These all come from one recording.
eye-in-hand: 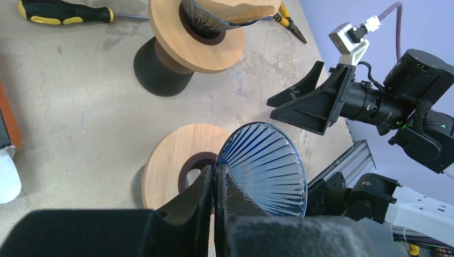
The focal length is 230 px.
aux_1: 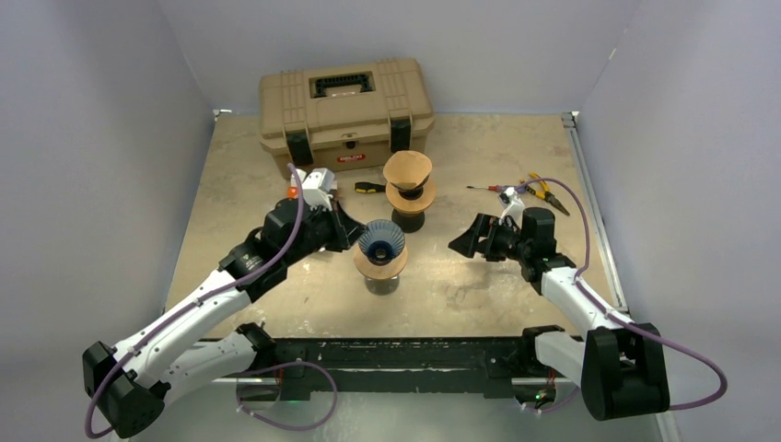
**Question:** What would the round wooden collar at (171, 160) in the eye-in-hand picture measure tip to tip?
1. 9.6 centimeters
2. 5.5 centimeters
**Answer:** 1.

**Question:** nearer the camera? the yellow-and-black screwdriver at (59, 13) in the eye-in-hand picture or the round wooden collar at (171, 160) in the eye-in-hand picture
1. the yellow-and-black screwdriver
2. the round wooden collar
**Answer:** 2.

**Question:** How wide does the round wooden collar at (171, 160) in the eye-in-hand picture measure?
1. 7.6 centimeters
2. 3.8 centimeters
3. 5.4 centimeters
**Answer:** 2.

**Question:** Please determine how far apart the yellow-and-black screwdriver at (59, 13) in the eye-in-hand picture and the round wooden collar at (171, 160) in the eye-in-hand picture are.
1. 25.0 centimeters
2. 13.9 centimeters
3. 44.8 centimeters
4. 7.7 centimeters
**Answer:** 1.

